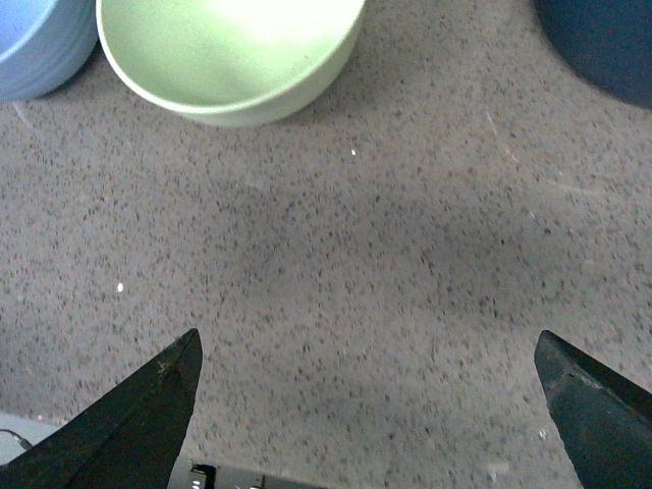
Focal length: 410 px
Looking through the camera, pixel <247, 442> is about two hundred nine millimetres away.
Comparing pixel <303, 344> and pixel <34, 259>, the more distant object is pixel <34, 259>.
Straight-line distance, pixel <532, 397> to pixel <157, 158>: two hundred forty-two millimetres.
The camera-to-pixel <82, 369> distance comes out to two hundred thirty millimetres.
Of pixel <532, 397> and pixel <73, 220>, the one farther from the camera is pixel <73, 220>.
